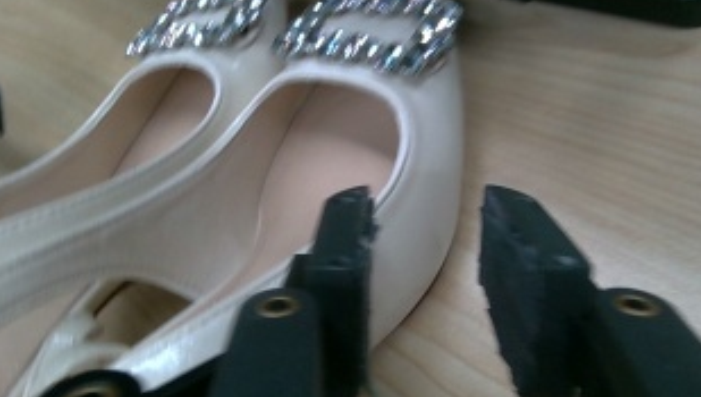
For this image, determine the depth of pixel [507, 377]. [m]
Roughly 0.134 m
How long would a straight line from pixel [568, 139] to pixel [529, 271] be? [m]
Roughly 0.099 m
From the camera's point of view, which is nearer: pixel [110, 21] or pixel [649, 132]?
Pixel [649, 132]
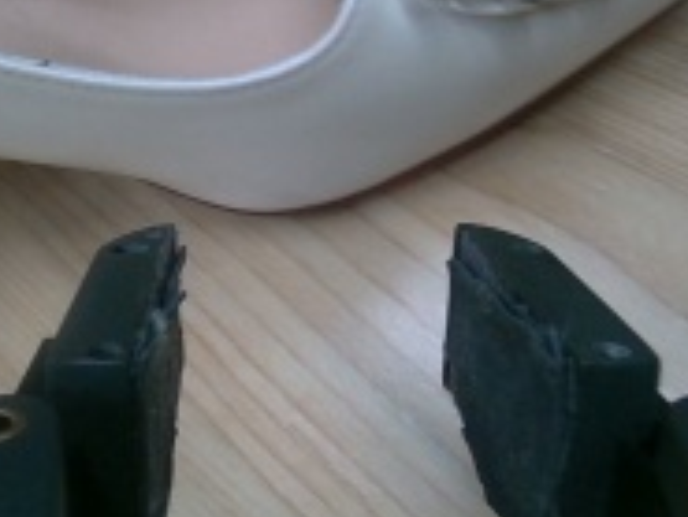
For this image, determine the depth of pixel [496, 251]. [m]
Roughly 0.097 m
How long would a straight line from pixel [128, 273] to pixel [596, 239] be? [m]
Roughly 0.090 m
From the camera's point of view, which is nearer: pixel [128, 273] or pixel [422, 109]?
Pixel [128, 273]
